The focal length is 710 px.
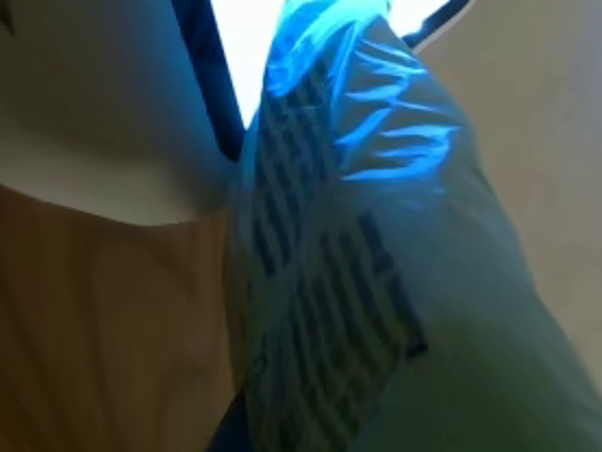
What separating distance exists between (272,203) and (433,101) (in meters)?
0.027

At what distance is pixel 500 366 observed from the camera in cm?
6.7

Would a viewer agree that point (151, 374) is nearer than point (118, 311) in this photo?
No

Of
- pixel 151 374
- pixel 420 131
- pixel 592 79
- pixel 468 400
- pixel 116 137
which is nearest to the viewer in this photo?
pixel 468 400

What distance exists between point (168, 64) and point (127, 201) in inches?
1.47

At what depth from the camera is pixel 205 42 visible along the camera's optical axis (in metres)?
0.112

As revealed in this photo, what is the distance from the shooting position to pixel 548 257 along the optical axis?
287 mm

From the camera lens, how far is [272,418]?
0.247 ft

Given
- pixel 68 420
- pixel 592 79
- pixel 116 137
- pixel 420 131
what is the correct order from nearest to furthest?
pixel 420 131
pixel 116 137
pixel 592 79
pixel 68 420

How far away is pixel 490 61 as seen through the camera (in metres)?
0.234

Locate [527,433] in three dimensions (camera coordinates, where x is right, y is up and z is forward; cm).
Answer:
(2.0, -1.8, 6.3)

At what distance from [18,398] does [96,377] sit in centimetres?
4.4

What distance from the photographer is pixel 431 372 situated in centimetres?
6.6

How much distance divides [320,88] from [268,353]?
0.134ft

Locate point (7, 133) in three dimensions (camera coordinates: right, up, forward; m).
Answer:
(-0.053, 0.017, 0.127)

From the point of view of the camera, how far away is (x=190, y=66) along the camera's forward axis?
0.113 m

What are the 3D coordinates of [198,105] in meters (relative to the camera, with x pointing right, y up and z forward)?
(-0.017, 0.021, 0.121)

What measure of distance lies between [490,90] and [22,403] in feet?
0.619

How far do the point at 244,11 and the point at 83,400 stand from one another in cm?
20.2

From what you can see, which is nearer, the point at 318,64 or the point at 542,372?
the point at 542,372

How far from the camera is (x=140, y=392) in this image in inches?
12.40

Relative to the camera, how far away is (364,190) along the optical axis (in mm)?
84

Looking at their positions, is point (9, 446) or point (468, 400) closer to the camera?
point (468, 400)
